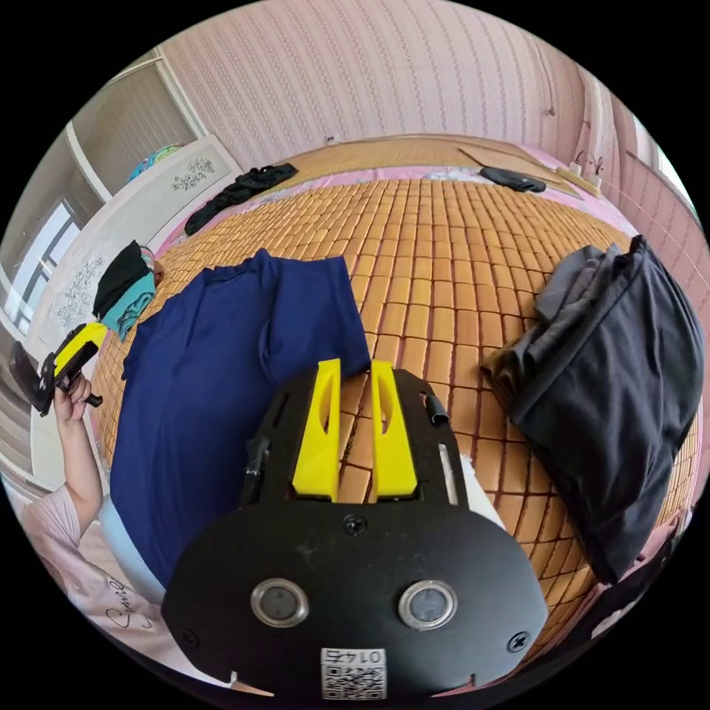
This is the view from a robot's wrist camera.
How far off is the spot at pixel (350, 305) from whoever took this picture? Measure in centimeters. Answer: 23.4 centimeters.
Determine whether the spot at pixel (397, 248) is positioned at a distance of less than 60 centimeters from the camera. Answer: Yes.
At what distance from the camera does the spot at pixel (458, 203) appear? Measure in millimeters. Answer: 310 millimeters.
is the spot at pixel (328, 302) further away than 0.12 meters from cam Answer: Yes.
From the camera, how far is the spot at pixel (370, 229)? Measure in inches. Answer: 12.2 inches.
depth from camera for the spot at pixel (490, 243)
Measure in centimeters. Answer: 24.3 centimeters.
